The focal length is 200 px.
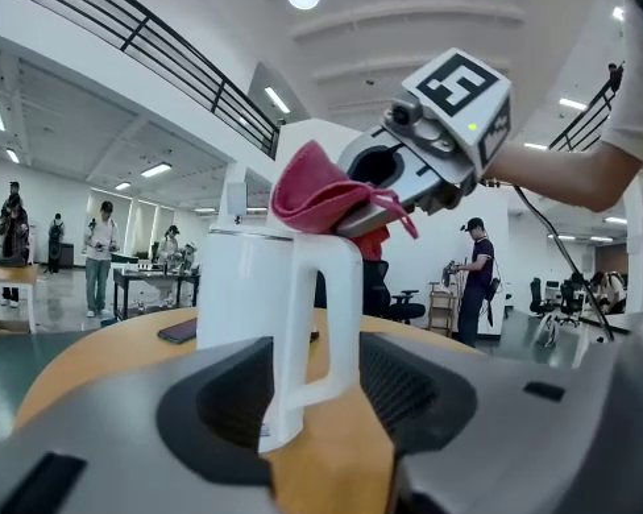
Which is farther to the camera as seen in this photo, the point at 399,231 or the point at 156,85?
the point at 399,231

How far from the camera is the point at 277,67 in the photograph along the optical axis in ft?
10.719

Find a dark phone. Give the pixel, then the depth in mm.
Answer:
(181, 331), 417 mm

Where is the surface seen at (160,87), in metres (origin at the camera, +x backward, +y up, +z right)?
(-1.391, 1.890, -1.849)

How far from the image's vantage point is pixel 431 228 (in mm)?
2734

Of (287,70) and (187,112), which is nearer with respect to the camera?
(187,112)

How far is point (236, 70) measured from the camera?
258.3 cm

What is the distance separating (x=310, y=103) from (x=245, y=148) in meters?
3.379

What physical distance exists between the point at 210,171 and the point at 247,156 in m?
1.275

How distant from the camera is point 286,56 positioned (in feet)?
11.102

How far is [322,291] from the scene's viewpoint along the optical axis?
2.059 meters

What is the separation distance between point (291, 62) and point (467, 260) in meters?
5.805

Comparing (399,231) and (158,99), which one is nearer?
(158,99)

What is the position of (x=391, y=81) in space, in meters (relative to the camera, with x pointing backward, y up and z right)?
(-4.398, 5.126, 2.135)

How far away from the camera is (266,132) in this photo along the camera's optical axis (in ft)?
12.466

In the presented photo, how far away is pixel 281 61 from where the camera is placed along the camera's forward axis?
3.301 meters

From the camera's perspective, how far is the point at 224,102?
2.451 meters

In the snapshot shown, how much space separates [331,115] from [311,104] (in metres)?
1.705
